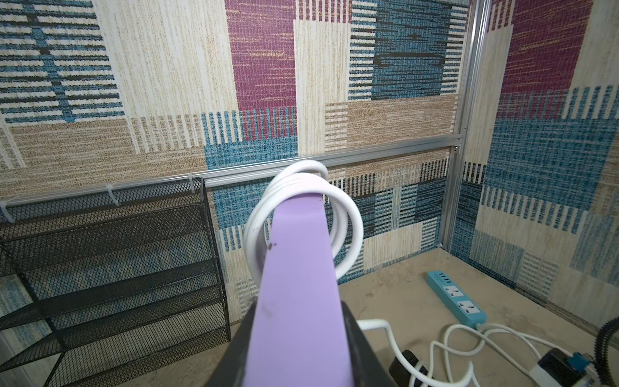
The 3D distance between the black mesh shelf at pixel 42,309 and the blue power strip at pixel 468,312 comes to 869 mm.
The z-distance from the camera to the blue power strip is 519 mm.
